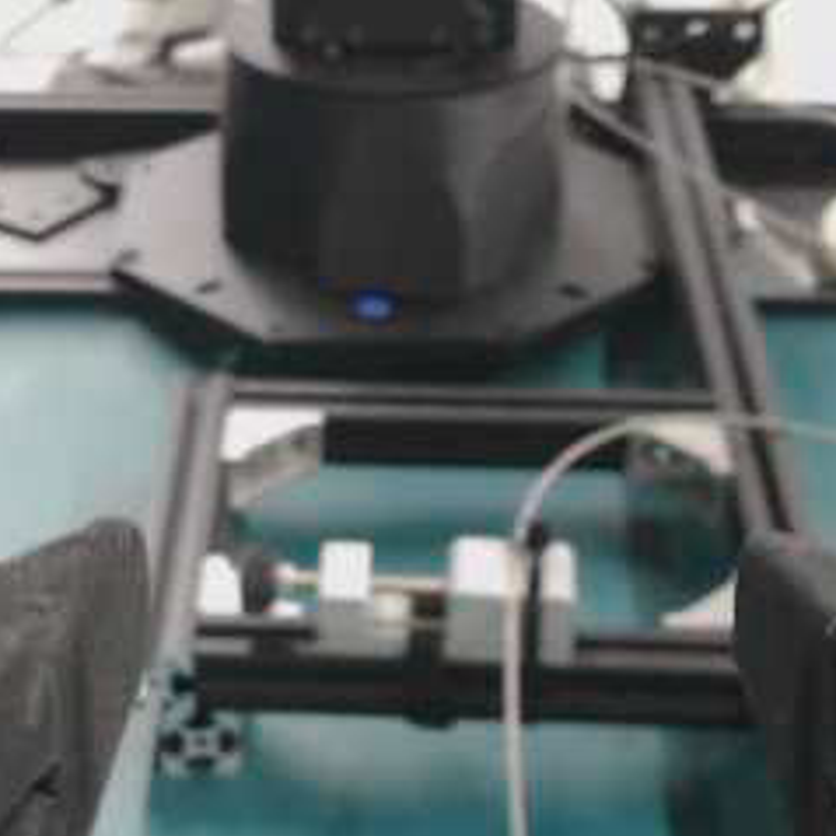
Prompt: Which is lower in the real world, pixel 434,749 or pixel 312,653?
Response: pixel 434,749

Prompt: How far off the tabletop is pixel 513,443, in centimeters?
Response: roughly 2.6 cm

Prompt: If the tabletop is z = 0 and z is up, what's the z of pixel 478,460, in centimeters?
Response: roughly 2.0 cm

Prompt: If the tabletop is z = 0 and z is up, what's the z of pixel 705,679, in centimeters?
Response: roughly 3.0 cm

